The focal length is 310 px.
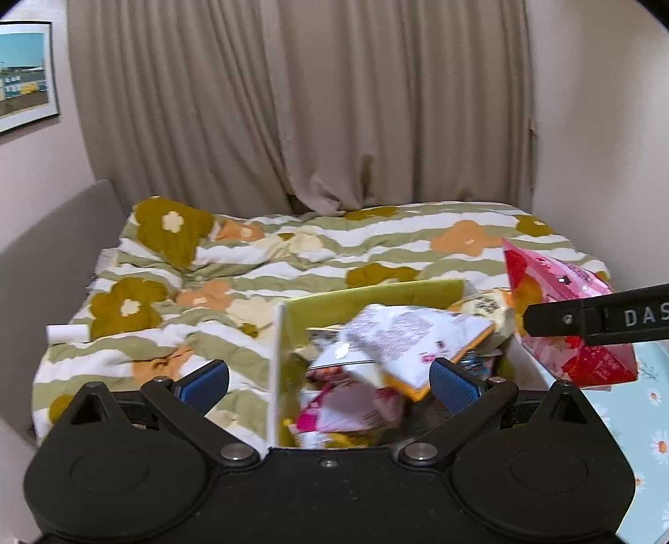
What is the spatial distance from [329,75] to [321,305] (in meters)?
1.109

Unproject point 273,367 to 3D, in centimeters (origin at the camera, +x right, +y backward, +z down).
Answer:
(-5.3, -29.0, 7.3)

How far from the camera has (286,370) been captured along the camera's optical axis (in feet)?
1.035

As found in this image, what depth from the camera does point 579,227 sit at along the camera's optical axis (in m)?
1.039

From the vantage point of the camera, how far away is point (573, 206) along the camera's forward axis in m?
1.051

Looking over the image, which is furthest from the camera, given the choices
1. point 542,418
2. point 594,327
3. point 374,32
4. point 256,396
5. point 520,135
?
point 520,135

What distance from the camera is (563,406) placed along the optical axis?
0.249 feet

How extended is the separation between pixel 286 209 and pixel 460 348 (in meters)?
1.333

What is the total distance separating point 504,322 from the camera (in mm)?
265

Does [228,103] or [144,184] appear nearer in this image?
[228,103]

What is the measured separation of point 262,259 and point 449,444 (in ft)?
3.356

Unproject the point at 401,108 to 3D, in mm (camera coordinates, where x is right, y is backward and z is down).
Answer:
(316, -1171, -793)

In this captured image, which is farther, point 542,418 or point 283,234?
point 283,234

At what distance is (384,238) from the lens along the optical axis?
43.66 inches

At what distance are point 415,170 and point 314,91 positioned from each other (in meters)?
0.623

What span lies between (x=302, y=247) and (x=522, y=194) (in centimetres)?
120.3

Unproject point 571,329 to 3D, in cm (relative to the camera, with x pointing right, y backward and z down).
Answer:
(10.5, -10.4, 1.7)

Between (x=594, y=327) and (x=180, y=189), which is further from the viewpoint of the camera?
(x=180, y=189)

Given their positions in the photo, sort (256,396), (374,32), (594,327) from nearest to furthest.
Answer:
(594,327), (256,396), (374,32)

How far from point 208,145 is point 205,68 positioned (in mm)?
366

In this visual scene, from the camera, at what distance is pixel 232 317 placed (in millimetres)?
838

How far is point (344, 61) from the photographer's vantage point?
1.017 metres

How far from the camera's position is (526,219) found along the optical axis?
115.0cm
